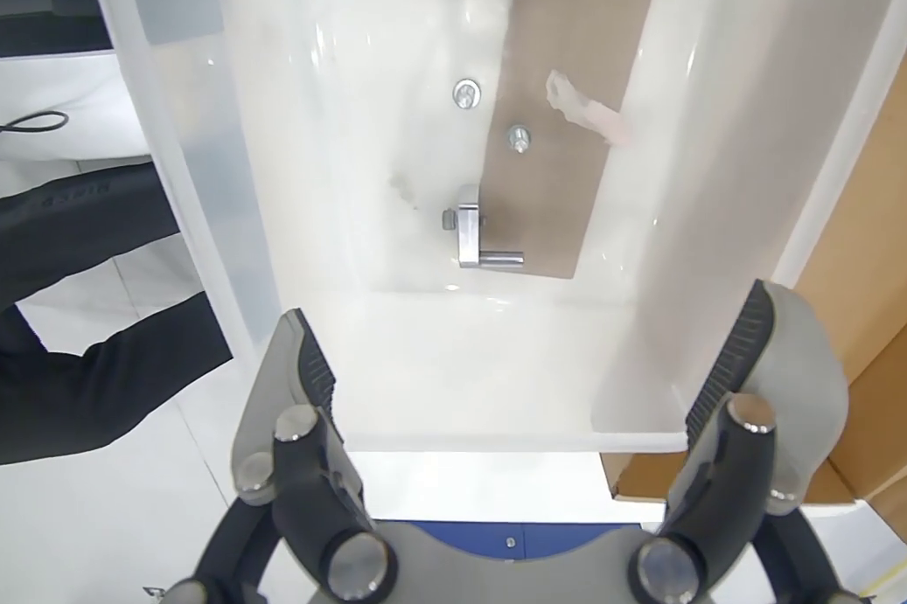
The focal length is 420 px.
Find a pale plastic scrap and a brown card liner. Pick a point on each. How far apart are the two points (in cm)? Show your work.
Pale plastic scrap: pixel (586, 109), depth ≈ 19.9 cm
Brown card liner: pixel (582, 45), depth ≈ 18.4 cm
Difference in the image plane ≈ 2.3 cm
Depth difference = 19.9 - 18.4 = 1.5 cm
Distance = √(difference in the image plane² + depth difference²) = √(2.3² + 1.5²) = 2.7 cm
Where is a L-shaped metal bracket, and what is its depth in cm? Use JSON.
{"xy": [471, 240], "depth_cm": 21.5}
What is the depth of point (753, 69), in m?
0.191
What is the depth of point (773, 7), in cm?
17.9
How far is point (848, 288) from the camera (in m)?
0.274
